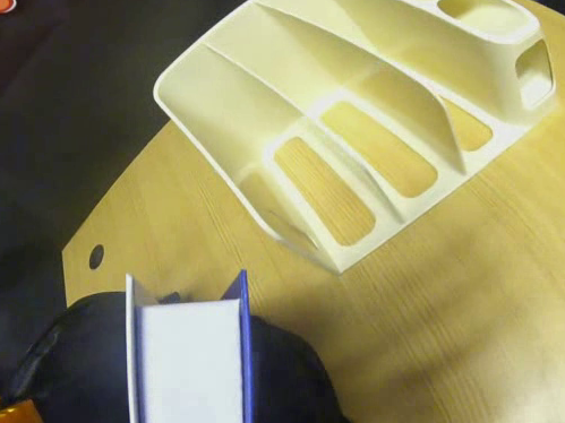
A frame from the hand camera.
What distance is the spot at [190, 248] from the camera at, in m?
approximately 0.49 m
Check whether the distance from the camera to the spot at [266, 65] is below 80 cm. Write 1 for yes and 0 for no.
1
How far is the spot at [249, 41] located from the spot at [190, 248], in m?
approximately 0.32 m
